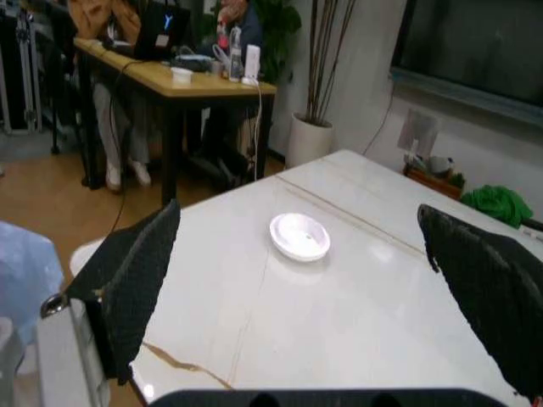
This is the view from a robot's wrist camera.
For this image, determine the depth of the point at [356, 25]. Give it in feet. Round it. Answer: From the viewpoint of this photo, the point at [356, 25] is 8 ft away.
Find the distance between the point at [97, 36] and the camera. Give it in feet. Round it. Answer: The estimated depth of the point at [97, 36] from the camera is 5 ft.
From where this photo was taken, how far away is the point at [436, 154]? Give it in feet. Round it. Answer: The point at [436, 154] lies at roughly 7 ft from the camera.
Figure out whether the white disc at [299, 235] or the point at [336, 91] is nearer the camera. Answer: The point at [336, 91] and the white disc at [299, 235] differ in depth, and the closer of them is the white disc at [299, 235].
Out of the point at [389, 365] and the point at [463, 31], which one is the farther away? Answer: Between the point at [389, 365] and the point at [463, 31], the more distant from the lens is the point at [463, 31].
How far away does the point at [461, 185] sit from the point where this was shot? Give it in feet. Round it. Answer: Measured from the camera, the point at [461, 185] is 6 ft away.
